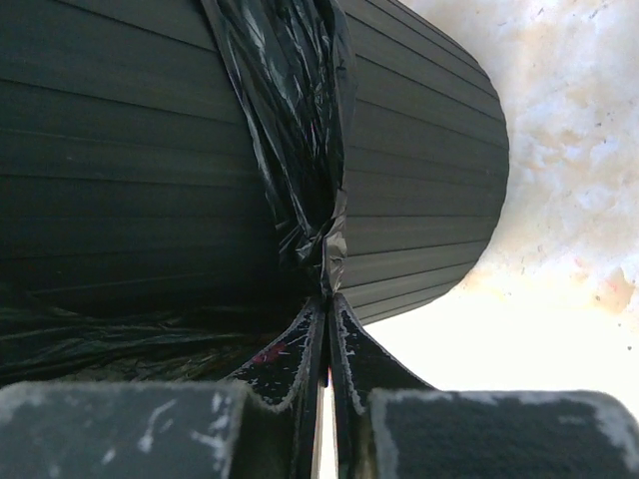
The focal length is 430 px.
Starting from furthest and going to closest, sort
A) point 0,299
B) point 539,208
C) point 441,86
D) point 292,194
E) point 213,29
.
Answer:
1. point 539,208
2. point 441,86
3. point 292,194
4. point 213,29
5. point 0,299

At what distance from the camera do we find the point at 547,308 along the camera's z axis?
0.679 ft

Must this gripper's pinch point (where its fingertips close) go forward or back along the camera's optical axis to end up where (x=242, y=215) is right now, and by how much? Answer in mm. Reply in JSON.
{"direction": "back", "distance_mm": 22}

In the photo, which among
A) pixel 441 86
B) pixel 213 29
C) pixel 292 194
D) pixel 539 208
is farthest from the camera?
pixel 539 208

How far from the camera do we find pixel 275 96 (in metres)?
0.13

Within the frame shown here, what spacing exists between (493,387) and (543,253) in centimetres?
7.8

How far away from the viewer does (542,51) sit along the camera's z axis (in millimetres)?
207

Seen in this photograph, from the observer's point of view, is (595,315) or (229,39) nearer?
(229,39)

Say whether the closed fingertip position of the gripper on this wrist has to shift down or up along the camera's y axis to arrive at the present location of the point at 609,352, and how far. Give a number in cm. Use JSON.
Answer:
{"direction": "down", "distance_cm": 2.9}

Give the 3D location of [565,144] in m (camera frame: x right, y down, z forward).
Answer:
(0.118, -0.046, 0.200)

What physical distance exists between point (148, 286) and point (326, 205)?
6.1cm

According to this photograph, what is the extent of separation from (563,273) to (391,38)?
5.31 inches

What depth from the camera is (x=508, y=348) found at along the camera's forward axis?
0.732ft

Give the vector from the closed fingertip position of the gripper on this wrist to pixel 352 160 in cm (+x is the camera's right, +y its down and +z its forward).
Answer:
(0.9, -4.9, 0.3)

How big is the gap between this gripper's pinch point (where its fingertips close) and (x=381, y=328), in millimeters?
155

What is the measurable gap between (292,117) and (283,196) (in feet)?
0.08

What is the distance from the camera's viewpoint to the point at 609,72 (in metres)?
0.18

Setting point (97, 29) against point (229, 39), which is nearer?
point (97, 29)

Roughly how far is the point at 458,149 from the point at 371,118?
0.181ft

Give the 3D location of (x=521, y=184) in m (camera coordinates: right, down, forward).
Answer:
(0.104, -0.028, 0.216)

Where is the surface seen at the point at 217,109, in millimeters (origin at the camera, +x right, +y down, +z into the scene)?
(-27, -35, 117)

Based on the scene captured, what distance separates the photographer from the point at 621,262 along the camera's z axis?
0.18 metres

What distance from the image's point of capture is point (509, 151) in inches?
8.71

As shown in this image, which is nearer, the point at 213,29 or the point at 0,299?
the point at 0,299

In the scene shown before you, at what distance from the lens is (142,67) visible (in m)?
0.10

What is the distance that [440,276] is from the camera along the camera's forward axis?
0.22m

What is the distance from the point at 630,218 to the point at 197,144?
180 millimetres
